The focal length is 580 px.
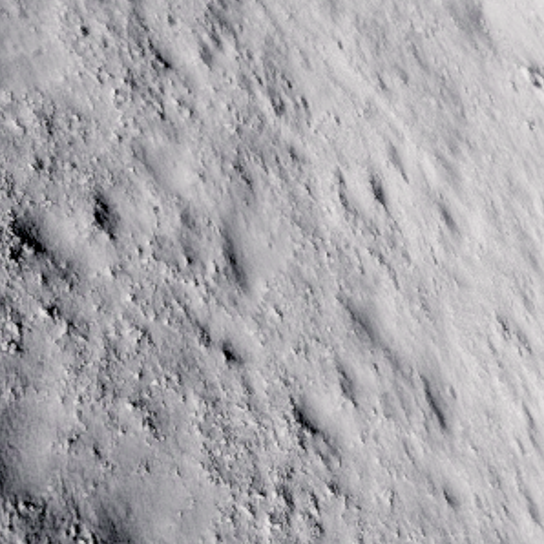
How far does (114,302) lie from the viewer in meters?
6.61

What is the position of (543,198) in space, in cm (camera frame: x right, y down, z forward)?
(672, -190, 1467)

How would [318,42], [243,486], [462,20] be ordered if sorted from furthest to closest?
[462,20] > [318,42] > [243,486]

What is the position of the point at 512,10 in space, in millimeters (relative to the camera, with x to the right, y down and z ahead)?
(7900, -8695, 18778)

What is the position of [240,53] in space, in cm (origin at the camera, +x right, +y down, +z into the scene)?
(-59, -401, 1030)

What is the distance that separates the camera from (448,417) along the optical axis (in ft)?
31.9

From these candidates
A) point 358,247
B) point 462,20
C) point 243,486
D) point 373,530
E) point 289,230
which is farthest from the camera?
point 462,20

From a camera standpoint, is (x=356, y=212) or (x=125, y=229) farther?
(x=356, y=212)

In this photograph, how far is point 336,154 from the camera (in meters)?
10.8

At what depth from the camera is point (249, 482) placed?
271 inches

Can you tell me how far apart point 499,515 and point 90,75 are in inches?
351

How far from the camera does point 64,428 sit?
570cm

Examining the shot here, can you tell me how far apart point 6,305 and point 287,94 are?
22.3 feet

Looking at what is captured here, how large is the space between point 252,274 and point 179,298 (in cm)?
133

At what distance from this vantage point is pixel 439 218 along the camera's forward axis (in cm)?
1204

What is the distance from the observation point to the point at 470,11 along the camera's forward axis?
672 inches

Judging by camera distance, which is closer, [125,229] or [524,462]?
[125,229]

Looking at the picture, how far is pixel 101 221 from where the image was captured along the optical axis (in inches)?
273

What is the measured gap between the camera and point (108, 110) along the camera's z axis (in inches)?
304

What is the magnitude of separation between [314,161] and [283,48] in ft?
8.77

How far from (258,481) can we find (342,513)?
1.32 meters

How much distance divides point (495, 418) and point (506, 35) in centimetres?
1264
